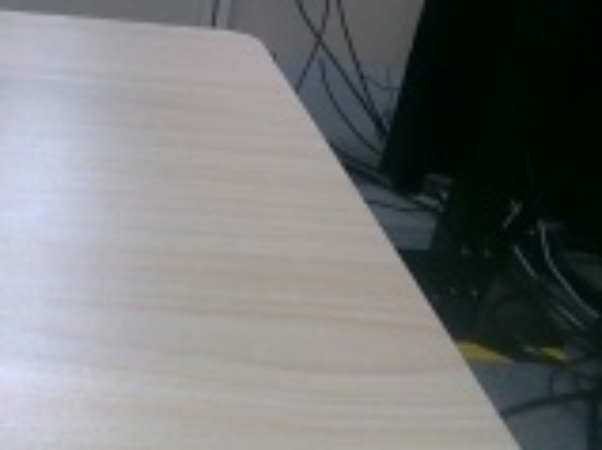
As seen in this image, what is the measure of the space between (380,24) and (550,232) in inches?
20.90

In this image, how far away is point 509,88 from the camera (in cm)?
126.9

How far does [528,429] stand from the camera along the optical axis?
1.255 metres

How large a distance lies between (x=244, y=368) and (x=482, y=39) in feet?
3.867

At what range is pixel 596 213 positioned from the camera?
132.4 cm

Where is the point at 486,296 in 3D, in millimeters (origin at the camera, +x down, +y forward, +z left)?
(115, 1364, -286)

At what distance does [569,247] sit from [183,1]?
0.797 metres

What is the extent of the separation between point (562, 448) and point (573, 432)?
0.043 metres

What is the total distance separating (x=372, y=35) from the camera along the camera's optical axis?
1646 millimetres

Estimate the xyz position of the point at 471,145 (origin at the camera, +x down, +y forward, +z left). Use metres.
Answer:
(-0.131, 1.434, -0.274)

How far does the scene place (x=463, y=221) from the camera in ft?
4.320

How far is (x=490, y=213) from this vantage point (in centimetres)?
130.8

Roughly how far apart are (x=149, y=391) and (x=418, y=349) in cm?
9.9

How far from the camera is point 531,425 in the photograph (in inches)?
49.68

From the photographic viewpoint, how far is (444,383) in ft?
0.924

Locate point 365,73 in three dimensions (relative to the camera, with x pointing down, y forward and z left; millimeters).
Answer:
(-299, 1678, -119)

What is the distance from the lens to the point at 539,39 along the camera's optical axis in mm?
1247

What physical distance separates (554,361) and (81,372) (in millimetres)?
1229
